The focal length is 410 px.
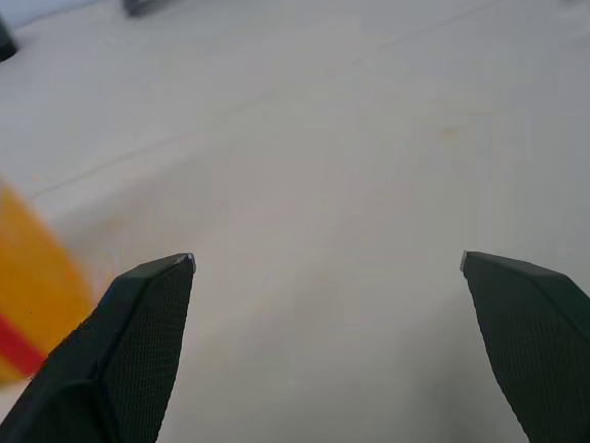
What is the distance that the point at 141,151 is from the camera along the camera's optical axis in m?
0.26

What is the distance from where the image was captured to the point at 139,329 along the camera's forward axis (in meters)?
0.07

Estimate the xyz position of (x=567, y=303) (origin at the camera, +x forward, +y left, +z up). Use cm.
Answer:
(6.9, -4.7, -1.4)

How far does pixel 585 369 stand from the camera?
0.201 feet

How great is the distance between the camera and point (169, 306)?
0.08m

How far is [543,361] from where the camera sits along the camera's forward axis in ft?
0.23

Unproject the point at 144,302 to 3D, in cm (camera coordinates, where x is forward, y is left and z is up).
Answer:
(7.2, 2.7, -1.4)

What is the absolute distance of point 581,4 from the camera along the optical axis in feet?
1.01

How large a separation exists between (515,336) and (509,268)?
0.53 inches

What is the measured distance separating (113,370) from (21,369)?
0.372 feet

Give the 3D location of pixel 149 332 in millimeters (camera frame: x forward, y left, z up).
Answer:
(72, 26, -20)

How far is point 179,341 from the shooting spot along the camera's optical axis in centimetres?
8.8

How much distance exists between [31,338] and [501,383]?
0.15 m

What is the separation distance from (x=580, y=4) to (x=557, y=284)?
33.7 cm

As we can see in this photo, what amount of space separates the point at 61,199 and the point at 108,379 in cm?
20.7

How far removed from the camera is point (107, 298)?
0.234 feet

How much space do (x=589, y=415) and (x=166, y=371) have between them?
0.07m

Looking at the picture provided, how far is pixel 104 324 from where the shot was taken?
0.214 feet
